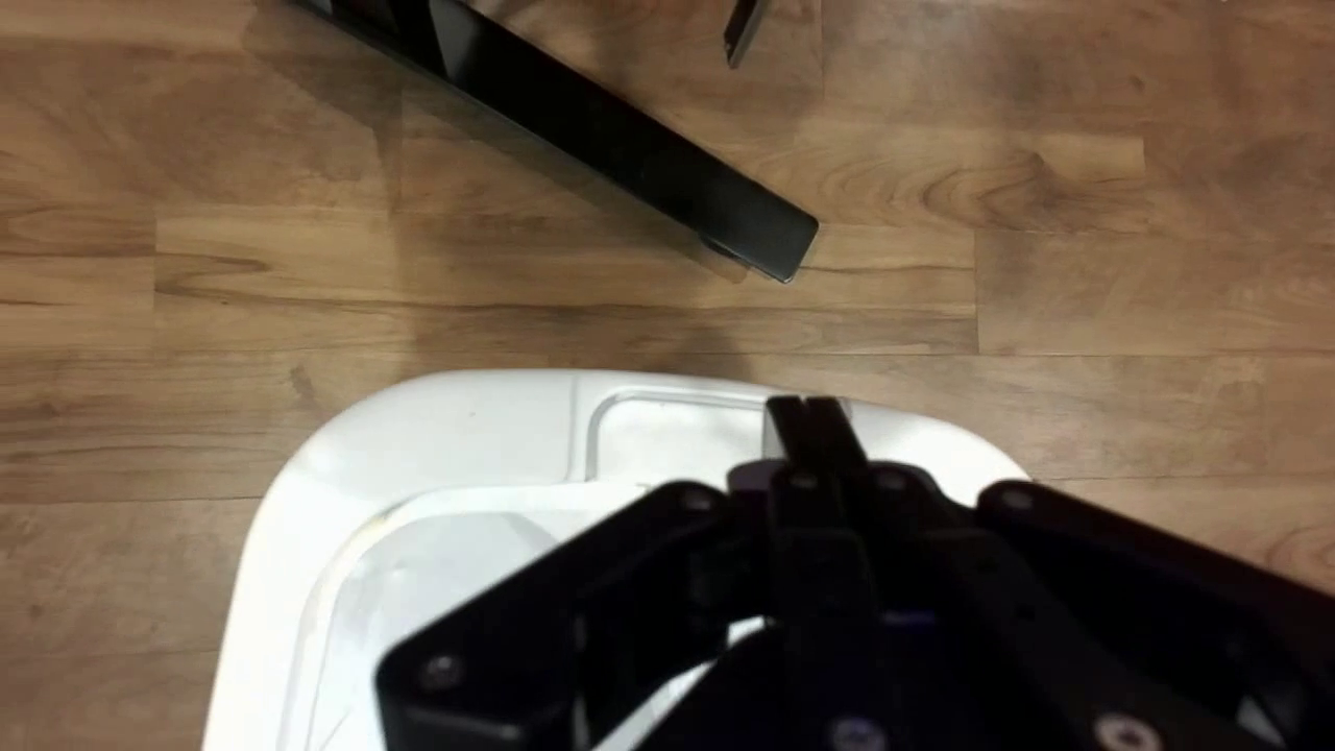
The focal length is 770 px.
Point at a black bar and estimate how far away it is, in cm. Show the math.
Position in the image: (647, 158)
Opposite edges: (542, 140), (580, 74)
Apparent size = sqrt((580 - 542)**2 + (140 - 74)**2) = 76 px
Physical size ~ 7.9 cm
Depth = focal length * physical size / apparent size = 770 * 7.9 / 76 = 80.0 cm
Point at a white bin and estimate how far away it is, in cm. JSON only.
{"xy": [448, 428], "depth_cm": 25.6}
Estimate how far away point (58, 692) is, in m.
0.74
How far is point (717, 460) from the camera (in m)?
0.27
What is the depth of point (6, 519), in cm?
74.6
